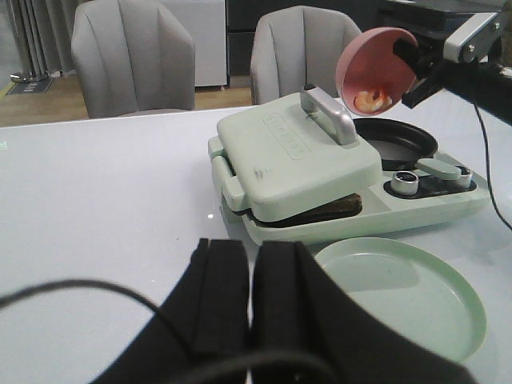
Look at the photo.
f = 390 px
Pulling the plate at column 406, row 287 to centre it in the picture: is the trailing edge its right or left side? right
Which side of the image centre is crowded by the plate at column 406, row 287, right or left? right
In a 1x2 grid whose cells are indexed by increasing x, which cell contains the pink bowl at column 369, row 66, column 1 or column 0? column 1
